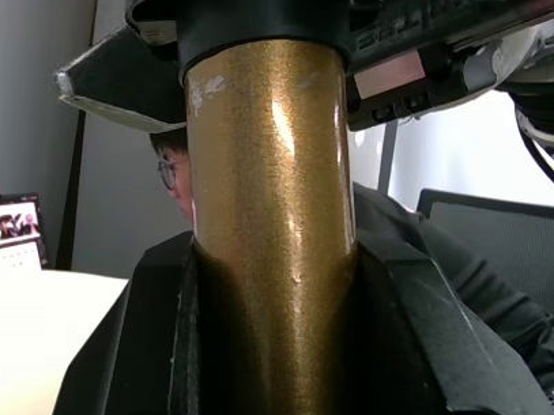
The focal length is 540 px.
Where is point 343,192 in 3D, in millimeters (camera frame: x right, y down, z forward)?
(10, -2, 83)

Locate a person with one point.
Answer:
(493, 300)

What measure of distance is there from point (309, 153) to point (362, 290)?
2.2 cm

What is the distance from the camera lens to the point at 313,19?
80mm

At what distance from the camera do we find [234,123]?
0.08m

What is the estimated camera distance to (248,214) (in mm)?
78

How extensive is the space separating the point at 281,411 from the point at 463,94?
3.99 inches

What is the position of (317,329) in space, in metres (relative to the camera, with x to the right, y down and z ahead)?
(0.006, 0.017, 0.076)

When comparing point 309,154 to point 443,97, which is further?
point 443,97

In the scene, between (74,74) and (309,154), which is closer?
(309,154)

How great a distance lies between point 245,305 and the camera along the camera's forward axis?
0.250 ft

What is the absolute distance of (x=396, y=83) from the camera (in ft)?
0.46

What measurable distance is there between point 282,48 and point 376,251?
0.03 meters

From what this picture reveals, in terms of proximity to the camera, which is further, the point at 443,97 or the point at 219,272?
the point at 443,97

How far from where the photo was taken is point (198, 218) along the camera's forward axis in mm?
84

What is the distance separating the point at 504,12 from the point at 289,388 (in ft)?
0.25

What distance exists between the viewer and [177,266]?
0.08 meters

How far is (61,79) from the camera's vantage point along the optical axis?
104mm
